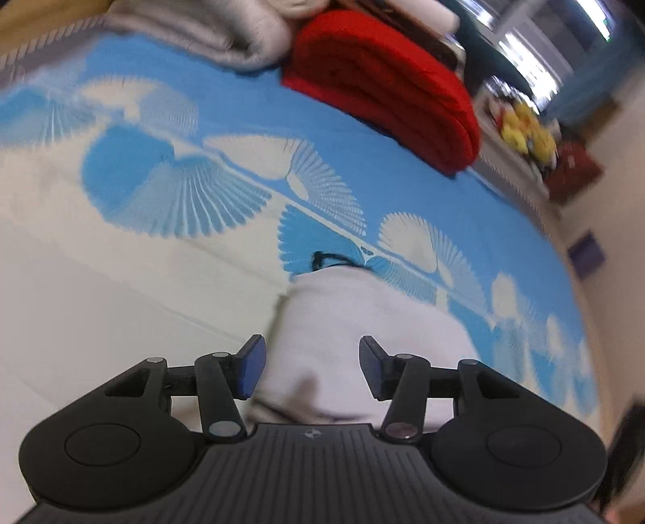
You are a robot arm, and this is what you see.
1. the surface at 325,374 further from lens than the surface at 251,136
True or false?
false
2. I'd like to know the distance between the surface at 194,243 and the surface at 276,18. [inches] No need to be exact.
23
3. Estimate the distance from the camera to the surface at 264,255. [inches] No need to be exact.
13
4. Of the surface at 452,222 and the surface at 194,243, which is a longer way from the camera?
surface at 452,222
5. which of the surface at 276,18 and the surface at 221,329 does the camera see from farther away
surface at 276,18
